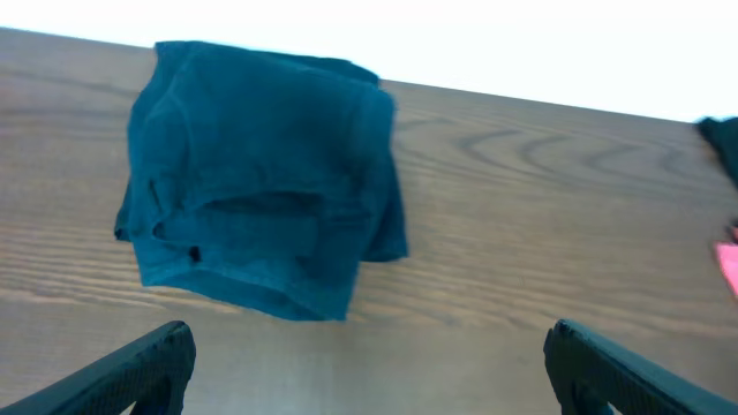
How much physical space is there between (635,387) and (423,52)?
51.2cm

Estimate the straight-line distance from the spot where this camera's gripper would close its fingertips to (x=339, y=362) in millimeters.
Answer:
324

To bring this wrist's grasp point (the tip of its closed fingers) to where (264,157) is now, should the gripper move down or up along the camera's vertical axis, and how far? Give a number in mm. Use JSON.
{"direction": "up", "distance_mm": 89}

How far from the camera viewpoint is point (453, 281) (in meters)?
0.447

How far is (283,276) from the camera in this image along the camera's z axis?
0.384 metres

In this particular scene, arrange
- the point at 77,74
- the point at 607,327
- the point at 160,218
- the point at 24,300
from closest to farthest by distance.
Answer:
the point at 160,218, the point at 24,300, the point at 607,327, the point at 77,74

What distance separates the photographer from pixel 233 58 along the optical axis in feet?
1.399

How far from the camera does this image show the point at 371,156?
0.416m

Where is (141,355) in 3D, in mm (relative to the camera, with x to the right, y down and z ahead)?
(-46, 29, 74)

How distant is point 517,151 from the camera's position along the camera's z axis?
545mm

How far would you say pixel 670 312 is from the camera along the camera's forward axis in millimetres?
474

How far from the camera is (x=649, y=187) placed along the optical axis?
0.556 m

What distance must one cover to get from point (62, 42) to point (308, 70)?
360mm

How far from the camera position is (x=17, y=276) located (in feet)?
1.241

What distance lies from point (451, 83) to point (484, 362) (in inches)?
15.39

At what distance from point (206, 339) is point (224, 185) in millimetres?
159

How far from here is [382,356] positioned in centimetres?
40.0

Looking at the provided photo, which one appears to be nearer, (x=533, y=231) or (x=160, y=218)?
(x=160, y=218)

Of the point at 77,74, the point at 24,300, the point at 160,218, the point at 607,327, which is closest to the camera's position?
the point at 160,218

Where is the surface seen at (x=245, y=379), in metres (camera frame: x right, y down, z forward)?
(-0.126, 0.171, 0.371)

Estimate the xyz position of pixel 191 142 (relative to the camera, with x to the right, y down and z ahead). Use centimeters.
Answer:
(-18.2, -6.7, 37.9)

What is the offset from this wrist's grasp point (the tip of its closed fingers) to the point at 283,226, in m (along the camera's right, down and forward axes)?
(-0.090, -0.015, 0.291)

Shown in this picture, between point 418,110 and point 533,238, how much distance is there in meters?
0.240

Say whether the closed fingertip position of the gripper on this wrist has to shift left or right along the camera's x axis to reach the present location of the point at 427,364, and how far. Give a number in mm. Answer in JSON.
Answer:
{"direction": "right", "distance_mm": 61}

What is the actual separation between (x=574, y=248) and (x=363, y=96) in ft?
1.105

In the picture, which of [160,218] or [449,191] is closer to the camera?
[160,218]

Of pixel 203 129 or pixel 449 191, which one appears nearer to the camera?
pixel 203 129
